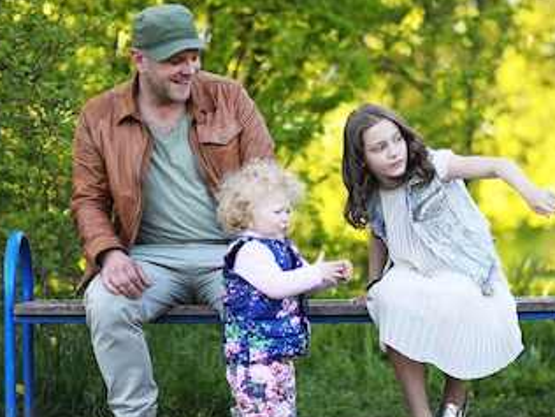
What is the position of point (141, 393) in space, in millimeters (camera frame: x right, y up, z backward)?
(-455, -617, -5059)

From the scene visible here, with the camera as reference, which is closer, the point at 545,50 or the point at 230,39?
the point at 230,39

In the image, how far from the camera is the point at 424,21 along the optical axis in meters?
9.43

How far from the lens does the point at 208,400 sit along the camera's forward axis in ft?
20.0

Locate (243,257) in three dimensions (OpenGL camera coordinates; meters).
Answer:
(-0.11, -0.15, -4.72)

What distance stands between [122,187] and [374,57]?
14.3 ft

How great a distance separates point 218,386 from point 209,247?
108 centimetres

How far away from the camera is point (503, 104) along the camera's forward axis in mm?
9844

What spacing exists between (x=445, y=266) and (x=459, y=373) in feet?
1.26

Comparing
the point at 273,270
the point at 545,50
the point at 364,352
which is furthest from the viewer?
the point at 545,50

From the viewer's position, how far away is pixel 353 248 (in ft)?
28.9

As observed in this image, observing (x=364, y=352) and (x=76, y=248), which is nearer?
(x=76, y=248)

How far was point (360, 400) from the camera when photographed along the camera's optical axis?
6953 mm

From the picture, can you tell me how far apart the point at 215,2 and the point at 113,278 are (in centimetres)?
339

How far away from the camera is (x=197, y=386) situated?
6161 millimetres

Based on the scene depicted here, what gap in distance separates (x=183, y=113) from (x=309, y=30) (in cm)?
285

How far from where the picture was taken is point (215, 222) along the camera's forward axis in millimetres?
5354

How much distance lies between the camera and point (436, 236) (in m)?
5.21

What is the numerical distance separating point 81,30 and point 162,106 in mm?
754

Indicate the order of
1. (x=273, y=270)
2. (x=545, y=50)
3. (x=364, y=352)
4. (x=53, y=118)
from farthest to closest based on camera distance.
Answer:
(x=545, y=50) > (x=364, y=352) > (x=53, y=118) > (x=273, y=270)

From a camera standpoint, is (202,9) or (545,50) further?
(545,50)

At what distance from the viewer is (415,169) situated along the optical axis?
526 centimetres

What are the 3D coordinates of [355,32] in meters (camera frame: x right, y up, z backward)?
(0.42, 0.94, -8.07)
